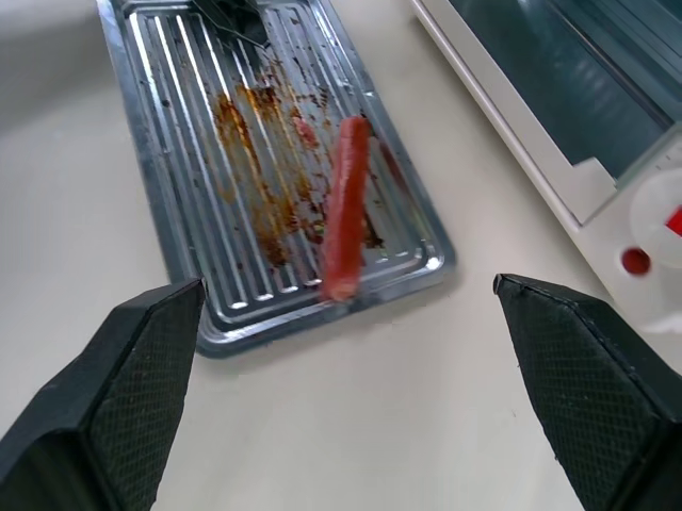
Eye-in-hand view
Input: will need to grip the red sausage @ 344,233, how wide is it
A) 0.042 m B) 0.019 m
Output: B
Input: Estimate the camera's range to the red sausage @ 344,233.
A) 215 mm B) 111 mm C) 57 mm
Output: A
